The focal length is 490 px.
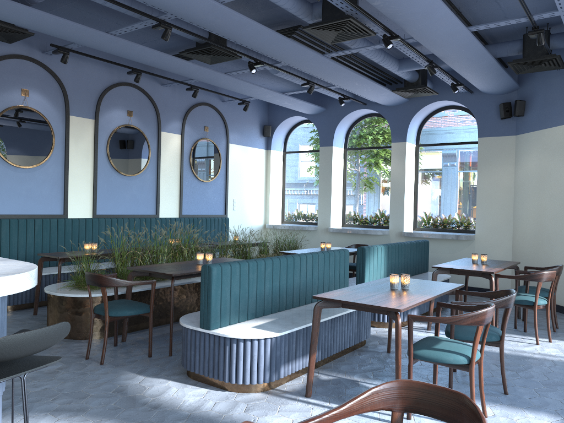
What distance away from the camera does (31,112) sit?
6.79 metres

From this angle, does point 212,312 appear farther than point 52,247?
No

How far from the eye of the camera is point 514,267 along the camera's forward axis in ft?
21.2

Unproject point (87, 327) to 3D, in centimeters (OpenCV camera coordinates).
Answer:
(-197, 118, 496)

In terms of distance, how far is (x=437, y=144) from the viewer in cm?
931

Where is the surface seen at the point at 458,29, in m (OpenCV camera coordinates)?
(1.96, -2.02, 5.43)

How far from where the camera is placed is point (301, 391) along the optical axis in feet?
12.3

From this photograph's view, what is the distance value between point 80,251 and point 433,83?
6598 millimetres

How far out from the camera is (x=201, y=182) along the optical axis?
949 centimetres

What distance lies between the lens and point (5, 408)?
3.29 m

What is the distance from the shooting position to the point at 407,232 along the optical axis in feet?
29.1

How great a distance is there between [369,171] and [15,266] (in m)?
8.52

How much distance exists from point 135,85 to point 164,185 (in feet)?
5.81

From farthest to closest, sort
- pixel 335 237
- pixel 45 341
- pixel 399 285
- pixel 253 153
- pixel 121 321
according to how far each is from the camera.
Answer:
pixel 253 153, pixel 335 237, pixel 121 321, pixel 399 285, pixel 45 341

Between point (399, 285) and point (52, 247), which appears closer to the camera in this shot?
point (399, 285)

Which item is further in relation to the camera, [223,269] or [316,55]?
[316,55]

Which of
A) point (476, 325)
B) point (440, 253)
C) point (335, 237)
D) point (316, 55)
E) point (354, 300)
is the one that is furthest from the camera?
point (335, 237)

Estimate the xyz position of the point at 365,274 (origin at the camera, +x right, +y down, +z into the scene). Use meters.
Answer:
(1.00, 0.75, 5.83)

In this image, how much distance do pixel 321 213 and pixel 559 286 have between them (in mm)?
4645

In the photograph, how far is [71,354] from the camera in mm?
4481

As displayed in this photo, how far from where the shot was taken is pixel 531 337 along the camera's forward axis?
5516 mm

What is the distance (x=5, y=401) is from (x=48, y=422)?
0.55 m

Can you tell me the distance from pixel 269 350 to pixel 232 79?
17.5ft
